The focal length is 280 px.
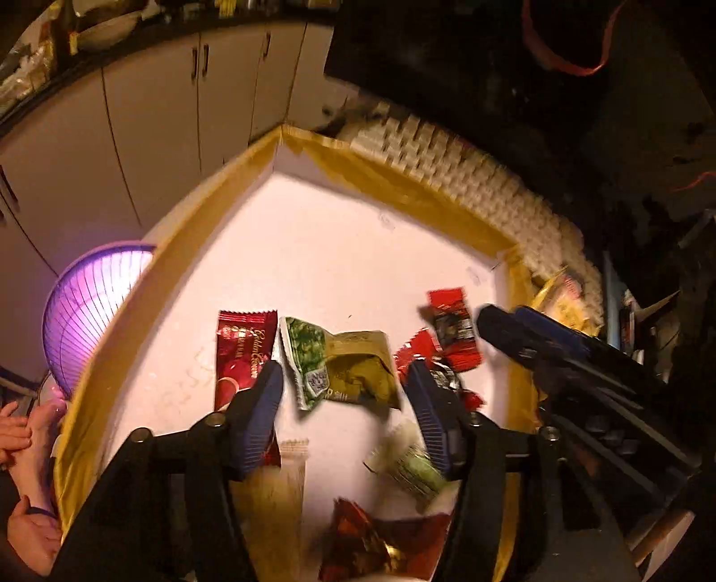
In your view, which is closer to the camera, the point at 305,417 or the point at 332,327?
the point at 305,417

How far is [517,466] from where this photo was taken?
6.0cm

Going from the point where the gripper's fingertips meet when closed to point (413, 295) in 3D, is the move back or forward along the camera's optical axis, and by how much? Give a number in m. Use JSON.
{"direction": "forward", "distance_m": 0.066}

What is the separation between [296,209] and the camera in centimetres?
20.2

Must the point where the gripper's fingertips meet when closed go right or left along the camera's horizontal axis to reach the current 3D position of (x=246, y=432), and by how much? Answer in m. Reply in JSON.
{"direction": "left", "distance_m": 0.030}

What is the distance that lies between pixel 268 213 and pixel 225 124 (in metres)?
1.103

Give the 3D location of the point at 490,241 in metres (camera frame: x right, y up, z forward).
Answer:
(0.127, 0.046, 0.218)

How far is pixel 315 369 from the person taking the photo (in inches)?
5.26

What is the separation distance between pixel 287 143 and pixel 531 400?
0.255 meters

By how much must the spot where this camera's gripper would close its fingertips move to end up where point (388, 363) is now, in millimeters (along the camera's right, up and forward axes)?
(23, -3, 13)

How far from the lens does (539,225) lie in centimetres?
26.9

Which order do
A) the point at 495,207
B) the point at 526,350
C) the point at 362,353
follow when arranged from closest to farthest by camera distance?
the point at 526,350
the point at 362,353
the point at 495,207

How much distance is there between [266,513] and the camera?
0.103 m

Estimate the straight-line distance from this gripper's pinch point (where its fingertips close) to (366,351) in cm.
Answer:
1.5

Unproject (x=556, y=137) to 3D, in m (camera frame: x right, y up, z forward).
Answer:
(0.247, 0.184, 0.214)

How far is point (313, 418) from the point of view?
5.49 inches

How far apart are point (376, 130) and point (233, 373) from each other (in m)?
0.249

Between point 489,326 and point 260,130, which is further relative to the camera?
point 260,130

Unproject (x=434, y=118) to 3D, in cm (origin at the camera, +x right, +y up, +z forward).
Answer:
(10.5, 20.8, 27.0)

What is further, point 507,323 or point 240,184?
point 240,184

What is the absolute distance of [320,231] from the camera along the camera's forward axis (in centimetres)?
19.9

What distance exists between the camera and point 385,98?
0.268m

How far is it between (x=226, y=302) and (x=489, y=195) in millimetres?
271

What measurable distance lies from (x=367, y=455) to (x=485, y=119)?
1.135ft

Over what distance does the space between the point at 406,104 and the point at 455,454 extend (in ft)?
1.114

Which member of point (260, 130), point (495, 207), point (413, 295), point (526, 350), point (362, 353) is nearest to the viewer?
point (526, 350)

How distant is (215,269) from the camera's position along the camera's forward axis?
0.528 ft
